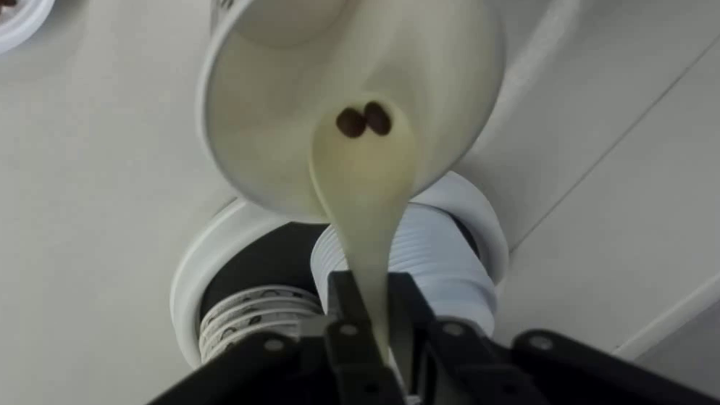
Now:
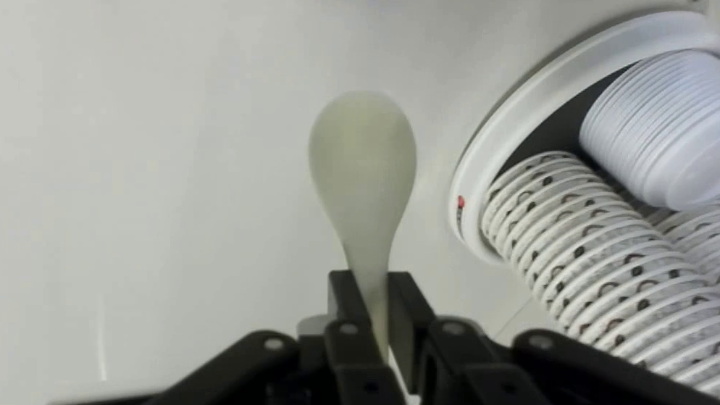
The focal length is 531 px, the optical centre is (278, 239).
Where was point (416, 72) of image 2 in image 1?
[91, 170]
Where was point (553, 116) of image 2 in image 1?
[272, 247]
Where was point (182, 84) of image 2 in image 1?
out of view
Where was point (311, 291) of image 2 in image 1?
[40, 388]
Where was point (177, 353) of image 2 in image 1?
out of view
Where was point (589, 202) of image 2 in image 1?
hidden
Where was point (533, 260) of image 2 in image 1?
out of view
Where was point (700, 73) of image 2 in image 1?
[415, 232]
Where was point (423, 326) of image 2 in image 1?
on the gripper
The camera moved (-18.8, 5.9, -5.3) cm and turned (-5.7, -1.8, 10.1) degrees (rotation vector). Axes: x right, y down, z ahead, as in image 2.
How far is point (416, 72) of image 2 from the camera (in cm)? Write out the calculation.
Same point in image 1: (91, 170)
Lens distortion: small
Corrected for the turn = (91, 170) rotated by (5.7, 1.8, -10.1) degrees = (93, 150)
Parallax in x = 93 - 416 = -323 px
Pixels from centre = 93 - 278 = -185 px
Depth = (focal length * move right - pixels from centre * move ahead) / parallax = (531 * (-18.8) - (-185) * (-5.3)) / (-323) = (-9982.8 - 980.5) / (-323) = -10963.3 / (-323) = 33.9 cm
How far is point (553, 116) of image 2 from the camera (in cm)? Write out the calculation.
Same point in image 1: (272, 247)
Lens distortion: small
Corrected for the turn = (272, 247) rotated by (5.7, 1.8, -10.1) degrees = (285, 194)
Parallax in x = 285 - 553 = -268 px
Pixels from centre = 285 - 278 = 7 px
Depth = (focal length * move right - pixels from centre * move ahead) / parallax = (531 * (-18.8) - 7 * (-5.3)) / (-268) = (-9982.8 - (-37.1)) / (-268) = -9945.7 / (-268) = 37.1 cm
